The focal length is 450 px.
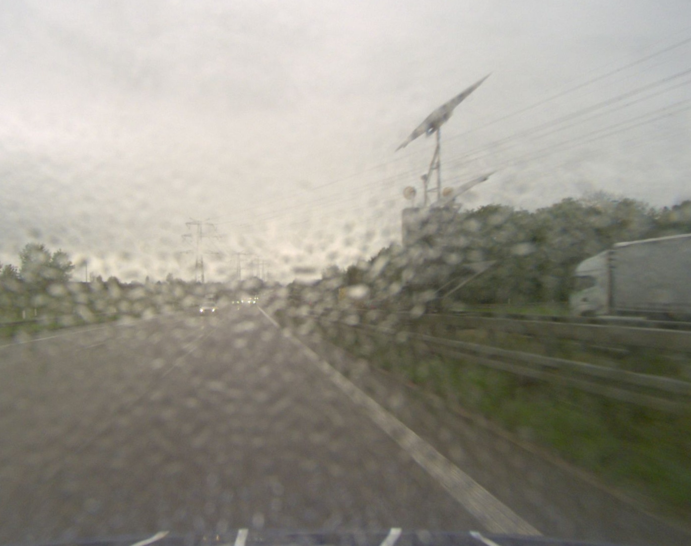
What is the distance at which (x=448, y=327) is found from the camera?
909 cm

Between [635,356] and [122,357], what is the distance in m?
12.1

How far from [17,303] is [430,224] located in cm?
5891

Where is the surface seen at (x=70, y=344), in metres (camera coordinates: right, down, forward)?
(-11.68, 2.97, 16.90)

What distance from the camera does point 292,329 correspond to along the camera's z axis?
76.1 ft

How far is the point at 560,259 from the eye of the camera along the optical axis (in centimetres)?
6774

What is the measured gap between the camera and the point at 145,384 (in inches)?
329

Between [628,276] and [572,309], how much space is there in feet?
89.0

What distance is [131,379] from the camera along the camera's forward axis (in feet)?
29.4

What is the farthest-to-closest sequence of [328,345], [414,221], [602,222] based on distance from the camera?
[602,222]
[328,345]
[414,221]

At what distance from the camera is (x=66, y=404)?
6616mm

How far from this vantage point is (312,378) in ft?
30.8

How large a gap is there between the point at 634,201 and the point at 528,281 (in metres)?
15.8

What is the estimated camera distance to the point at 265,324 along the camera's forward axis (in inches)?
1120

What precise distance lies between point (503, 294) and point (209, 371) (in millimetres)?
71910

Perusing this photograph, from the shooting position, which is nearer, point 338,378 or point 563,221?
point 338,378

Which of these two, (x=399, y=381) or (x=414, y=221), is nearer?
(x=399, y=381)

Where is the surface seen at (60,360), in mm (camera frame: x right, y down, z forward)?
(-8410, 2563, 11657)

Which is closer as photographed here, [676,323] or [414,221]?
[414,221]

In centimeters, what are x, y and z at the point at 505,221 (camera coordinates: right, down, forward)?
(2615, -862, 8850)

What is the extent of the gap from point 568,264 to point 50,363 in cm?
6623

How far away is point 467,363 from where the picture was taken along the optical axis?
26.4 ft

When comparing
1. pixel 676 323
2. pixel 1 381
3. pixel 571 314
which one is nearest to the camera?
pixel 1 381
